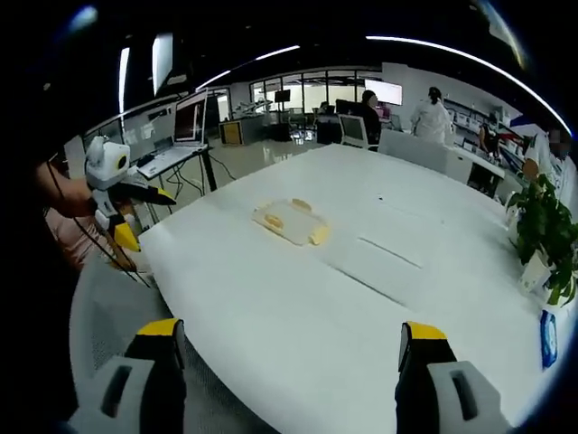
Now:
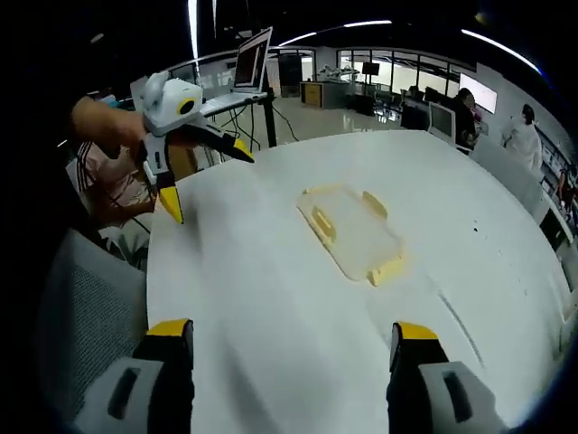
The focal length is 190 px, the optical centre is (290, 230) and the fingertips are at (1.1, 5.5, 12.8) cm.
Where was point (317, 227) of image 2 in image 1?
[270, 225]
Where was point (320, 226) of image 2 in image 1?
[272, 223]
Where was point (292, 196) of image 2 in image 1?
[246, 215]
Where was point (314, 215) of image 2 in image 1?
[267, 219]
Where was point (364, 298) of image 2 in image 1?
[311, 252]
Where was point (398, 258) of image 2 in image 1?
[325, 227]
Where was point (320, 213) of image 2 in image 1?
[271, 217]
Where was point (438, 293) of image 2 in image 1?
[357, 237]
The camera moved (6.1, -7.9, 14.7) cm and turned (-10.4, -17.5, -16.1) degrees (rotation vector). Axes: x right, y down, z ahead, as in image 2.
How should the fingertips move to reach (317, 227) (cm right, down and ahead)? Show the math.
In image 1: (270, 225)
Lens distortion: small
Corrected for the turn = (270, 225) rotated by (10.4, 17.5, 16.1) degrees = (336, 193)
Disparity in y = 193 - 227 = -34 px
Pixels from centre = 193 - 230 = -37 px
Depth = (focal length * move down - pixels from centre * move ahead) / disparity = (190 * (-7.9) - (-37) * 14.7) / (-34) = (-1501 - (-543.9)) / (-34) = -957.1 / (-34) = 28.2 cm
Right of the camera = (x - centre x) * depth / focal length = (317 - 290) * 28.2 / 190 = 4.0 cm
Down from the camera = (y - centre y) * depth / focal length = (227 - 230) * 28.2 / 190 = -0.4 cm
From the fingertips = (right, down, depth) - fingertips = (4.0, -0.4, 28.2) - (1.1, 5.5, 12.8) = (2.9, -5.9, 15.4) cm
Between the fingers? no
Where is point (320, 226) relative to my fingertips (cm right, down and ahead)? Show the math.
In image 1: (272, 223)
Lens distortion: small
Corrected for the turn = (272, 223) rotated by (10.4, 17.5, 16.1) degrees = (338, 191)
Disparity in y = 191 - 226 = -35 px
Pixels from centre = 191 - 230 = -39 px
Depth = (focal length * move down - pixels from centre * move ahead) / disparity = (190 * (-7.9) - (-39) * 14.7) / (-35) = (-1501 - (-573.3)) / (-35) = -927.7 / (-35) = 26.5 cm
Right of the camera = (x - centre x) * depth / focal length = (320 - 290) * 26.5 / 190 = 4.2 cm
Down from the camera = (y - centre y) * depth / focal length = (226 - 230) * 26.5 / 190 = -0.6 cm
From the fingertips = (right, down, depth) - fingertips = (4.2, -0.6, 26.5) - (1.1, 5.5, 12.8) = (3.1, -6.1, 13.7) cm
Between the fingers? no
